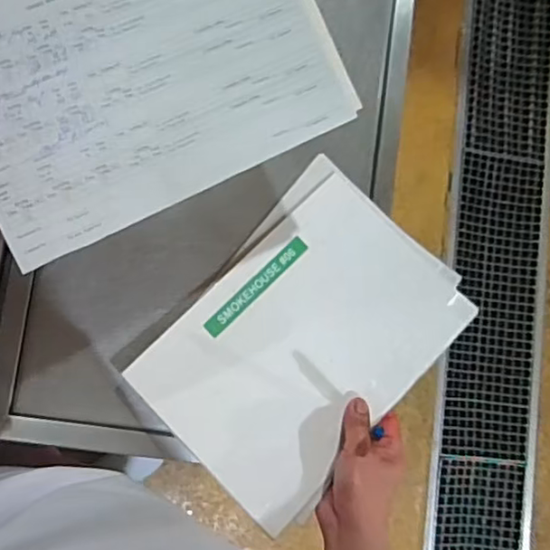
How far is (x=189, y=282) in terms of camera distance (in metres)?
0.62

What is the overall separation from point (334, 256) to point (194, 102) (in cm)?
25.4

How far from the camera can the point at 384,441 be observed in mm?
626

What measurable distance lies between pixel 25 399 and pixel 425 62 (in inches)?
63.76

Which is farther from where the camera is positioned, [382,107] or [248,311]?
[382,107]

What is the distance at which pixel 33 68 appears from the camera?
45.4cm

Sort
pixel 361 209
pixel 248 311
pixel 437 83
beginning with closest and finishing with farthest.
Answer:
pixel 248 311
pixel 361 209
pixel 437 83

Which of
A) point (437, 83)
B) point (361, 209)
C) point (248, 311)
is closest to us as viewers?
point (248, 311)

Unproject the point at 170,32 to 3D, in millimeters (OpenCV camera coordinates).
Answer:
(-94, -213, 506)

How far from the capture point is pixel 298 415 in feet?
2.05

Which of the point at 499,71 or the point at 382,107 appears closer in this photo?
the point at 382,107

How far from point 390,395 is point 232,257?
217mm

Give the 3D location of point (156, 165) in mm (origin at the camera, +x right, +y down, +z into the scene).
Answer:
(-104, -94, 496)

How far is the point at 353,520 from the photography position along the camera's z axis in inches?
22.31

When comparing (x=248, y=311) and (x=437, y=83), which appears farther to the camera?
(x=437, y=83)

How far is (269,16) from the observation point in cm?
54.2

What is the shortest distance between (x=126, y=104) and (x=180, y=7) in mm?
102

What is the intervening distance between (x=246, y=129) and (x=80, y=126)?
0.14 meters

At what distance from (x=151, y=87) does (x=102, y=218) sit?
123 mm

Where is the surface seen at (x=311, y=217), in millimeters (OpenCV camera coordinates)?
(33, -65, 685)

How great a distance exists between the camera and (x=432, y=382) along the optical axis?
1.72m

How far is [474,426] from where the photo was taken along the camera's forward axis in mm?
1997

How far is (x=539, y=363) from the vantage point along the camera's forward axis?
6.103ft
